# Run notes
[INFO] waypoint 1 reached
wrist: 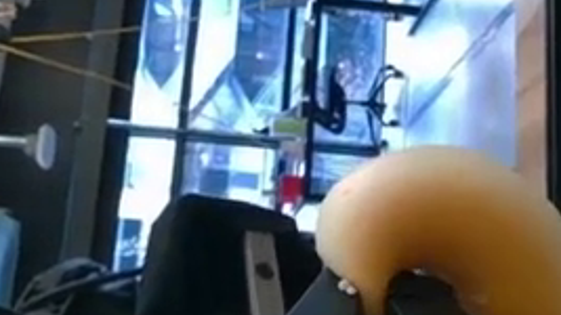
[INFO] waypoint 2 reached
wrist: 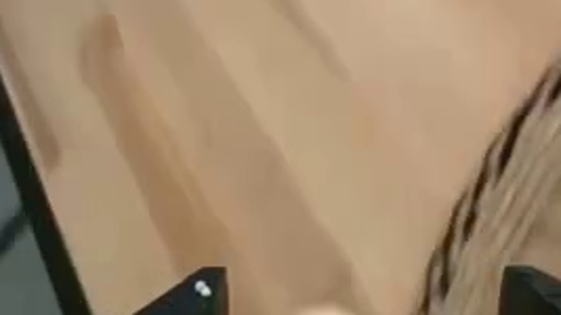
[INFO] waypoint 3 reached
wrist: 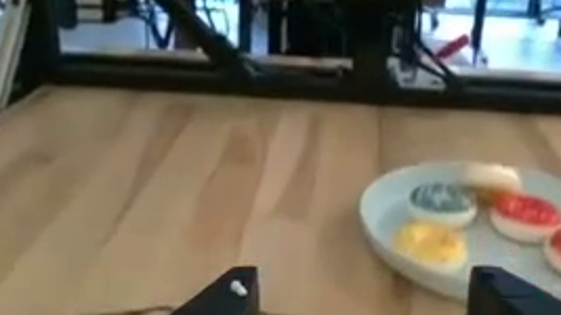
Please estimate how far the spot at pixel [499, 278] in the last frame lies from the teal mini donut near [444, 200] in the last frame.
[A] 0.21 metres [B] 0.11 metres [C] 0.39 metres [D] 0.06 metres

[C]

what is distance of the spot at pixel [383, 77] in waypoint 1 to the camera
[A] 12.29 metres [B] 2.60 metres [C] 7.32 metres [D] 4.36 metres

[D]

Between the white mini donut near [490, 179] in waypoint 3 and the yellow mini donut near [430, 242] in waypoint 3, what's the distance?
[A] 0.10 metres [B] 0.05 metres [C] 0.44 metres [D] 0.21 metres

[A]

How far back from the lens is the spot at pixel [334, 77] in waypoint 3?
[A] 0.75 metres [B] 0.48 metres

[A]

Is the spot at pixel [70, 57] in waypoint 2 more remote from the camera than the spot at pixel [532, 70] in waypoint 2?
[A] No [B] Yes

[B]

